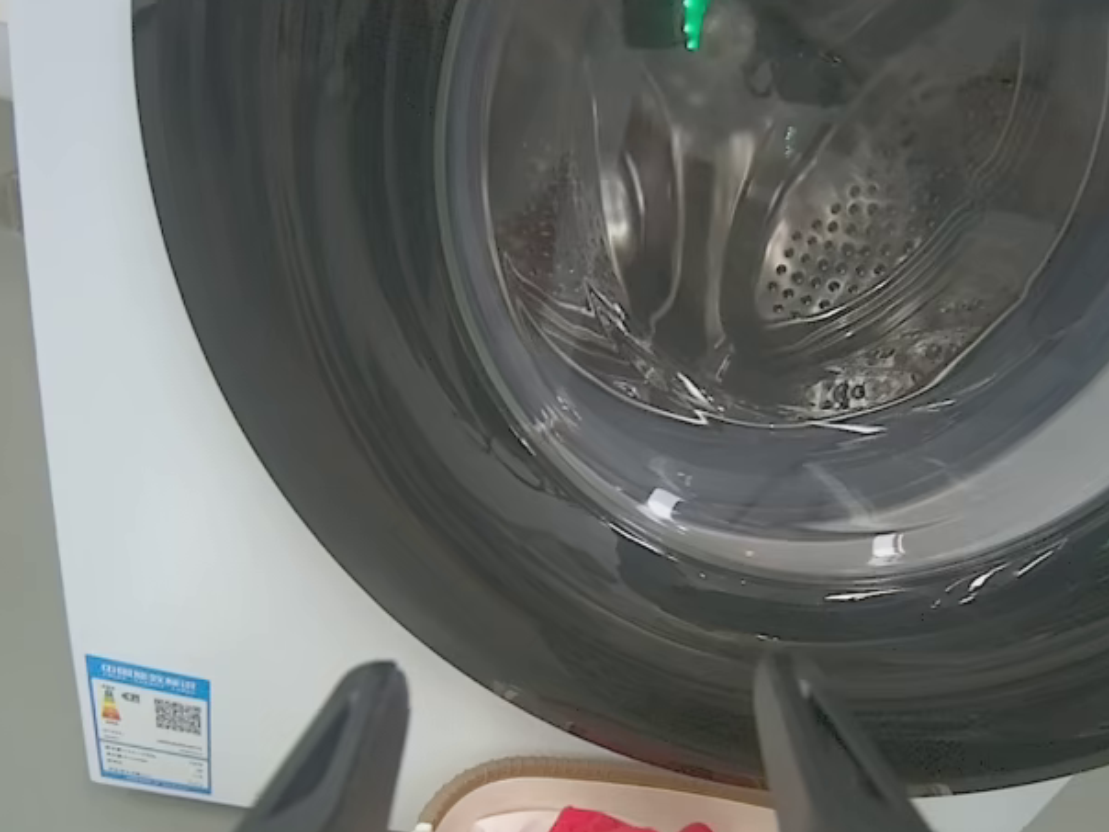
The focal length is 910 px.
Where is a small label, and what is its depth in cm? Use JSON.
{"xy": [149, 706], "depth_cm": 52.7}
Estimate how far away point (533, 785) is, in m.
0.514
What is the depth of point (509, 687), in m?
0.417
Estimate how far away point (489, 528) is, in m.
0.401
